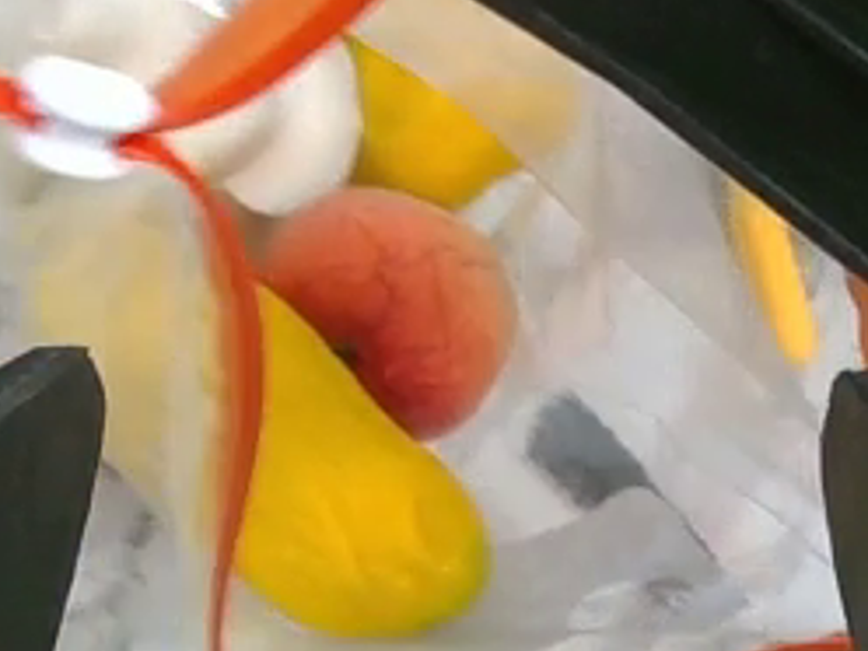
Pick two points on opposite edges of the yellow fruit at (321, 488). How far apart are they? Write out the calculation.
Physical size ≈ 4.2 cm
Opposite edges: (239, 569), (391, 420)
Apparent size = √((391 − 239)² + (569 − 420)²) = 213 px
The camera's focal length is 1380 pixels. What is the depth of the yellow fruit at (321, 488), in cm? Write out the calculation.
Depth = focal length × physical size / apparent size = 1380 × 4.2 / 213 = 27.2 cm
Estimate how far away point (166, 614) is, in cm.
36.7
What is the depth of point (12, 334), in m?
0.361
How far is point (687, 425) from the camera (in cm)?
46.2
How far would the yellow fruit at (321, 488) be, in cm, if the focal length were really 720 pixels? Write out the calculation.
Depth = focal length × physical size / apparent size = 720 × 4.2 / 213 = 14.2 cm
